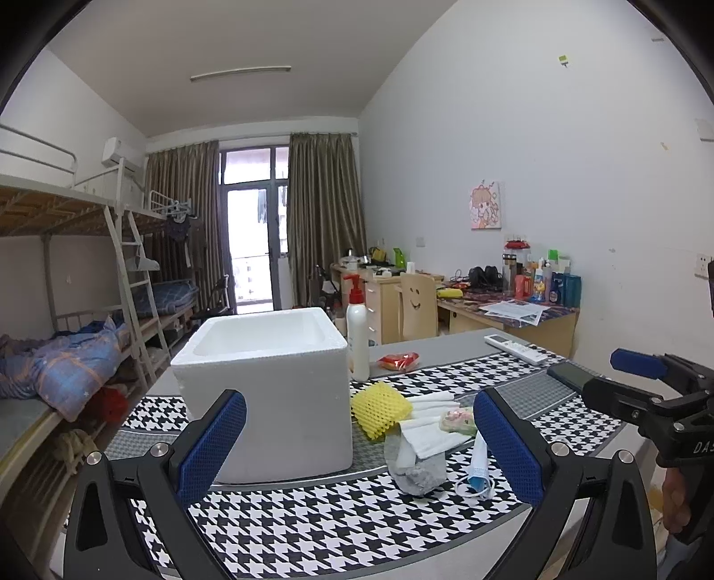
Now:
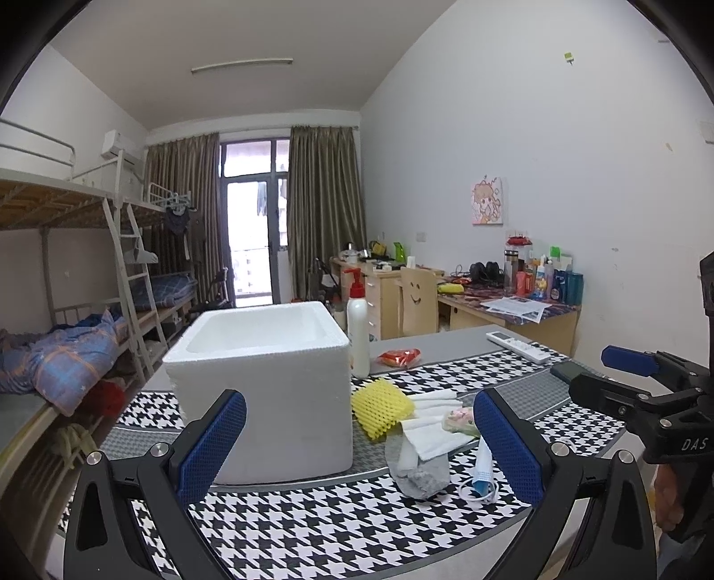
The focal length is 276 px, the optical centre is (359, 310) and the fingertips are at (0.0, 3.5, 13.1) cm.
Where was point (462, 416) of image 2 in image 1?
[459, 416]
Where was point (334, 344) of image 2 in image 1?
[333, 346]
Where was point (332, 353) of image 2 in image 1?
[331, 355]
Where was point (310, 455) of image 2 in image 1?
[310, 454]
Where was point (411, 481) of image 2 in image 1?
[409, 478]
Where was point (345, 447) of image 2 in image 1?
[345, 447]
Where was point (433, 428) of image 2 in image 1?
[430, 428]
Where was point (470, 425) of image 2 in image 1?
[467, 425]
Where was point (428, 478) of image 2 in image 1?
[425, 475]
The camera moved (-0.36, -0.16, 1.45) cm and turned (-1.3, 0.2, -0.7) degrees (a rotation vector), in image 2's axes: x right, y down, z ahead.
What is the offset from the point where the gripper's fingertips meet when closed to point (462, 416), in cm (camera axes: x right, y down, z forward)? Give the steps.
Match in image 1: (459, 416)
Lens distortion: too large to triangulate
Depth by eye ≈ 31.8 cm
Right of the camera ≈ 13.3 cm
Down from the camera ≈ 13.5 cm
From the fingertips = (right, down, depth) - fingertips = (13.3, 13.5, 31.8) - (0.0, 3.5, 13.1) = (13.3, 10.0, 18.7) cm
Would closing now pinch that exact spot? no
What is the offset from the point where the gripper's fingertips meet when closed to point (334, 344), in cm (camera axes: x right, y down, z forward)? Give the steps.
Match in image 1: (333, 346)
Lens distortion: small
Without the rotation = (333, 346) rotated by (1.3, -0.2, 0.7) degrees = (332, 339)
Disparity in y = 339 - 344 = -5 px, too small to triangulate
Depth by eye ≈ 23.8 cm
Right of the camera = (x - centre x) · depth / focal length = (334 - 359) · 23.8 / 276 = -2.2 cm
Down from the camera = (y - centre y) · depth / focal length = (344 - 310) · 23.8 / 276 = 2.9 cm
From the fingertips = (right, down, depth) - fingertips = (-2.2, 2.9, 23.8) - (0.0, 3.5, 13.1) = (-2.2, -0.6, 10.7) cm
Would closing now pinch that exact spot? no
